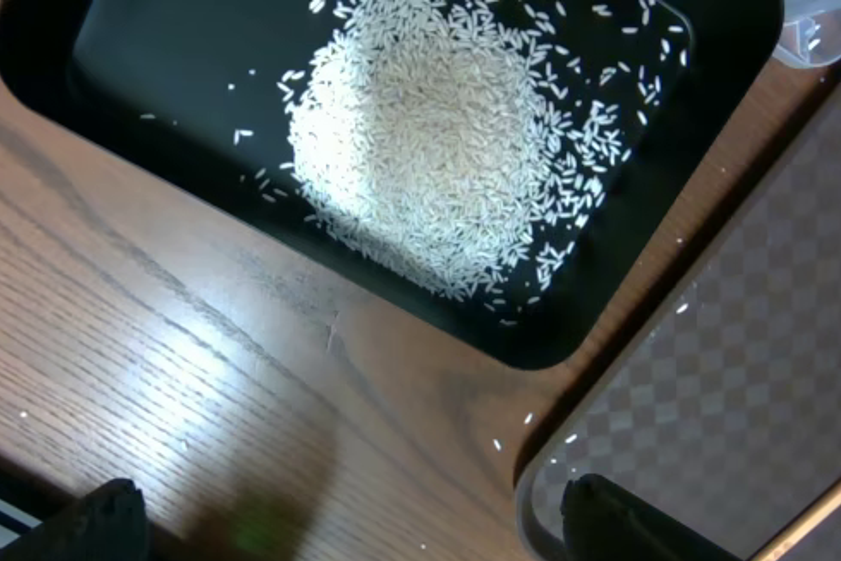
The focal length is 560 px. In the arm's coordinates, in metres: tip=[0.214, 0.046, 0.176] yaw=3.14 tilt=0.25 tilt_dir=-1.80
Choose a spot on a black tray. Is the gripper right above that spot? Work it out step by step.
Black tray: at (103, 60)
Spot straight below the gripper: (327, 296)
Gap right in the picture ~ -0.100 m
Gap up in the picture ~ 0.109 m
Picture right, in the arm's axes = (cos(yaw), sin(yaw)) = (cos(3.14), sin(3.14)) = (-1.000, 0.002)
Picture up, in the arm's axes = (-sin(yaw), cos(yaw)) = (-0.002, -1.000)
Move = gap right * picture right + gap up * picture up = -0.100 * (-1.000, 0.002) + 0.109 * (-0.002, -1.000) = (0.100, -0.109) m
Goal = tip + move = (0.214, 0.046) + (0.100, -0.109) = (0.314, -0.063) m
Distance to move = sqrt(0.100**2 + (-0.109)**2) = 0.148 m
Lined up (within 0.02 m)? 0.148 >= 0.02, so no
